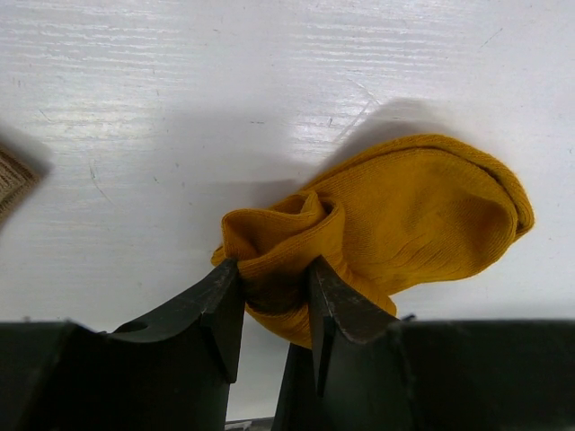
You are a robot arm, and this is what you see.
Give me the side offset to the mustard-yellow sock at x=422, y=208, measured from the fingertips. right 62 millimetres
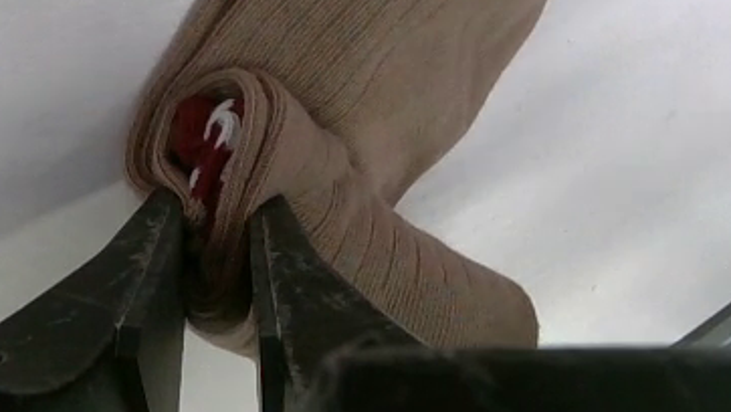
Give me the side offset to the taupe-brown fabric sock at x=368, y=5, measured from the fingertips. right 29 millimetres
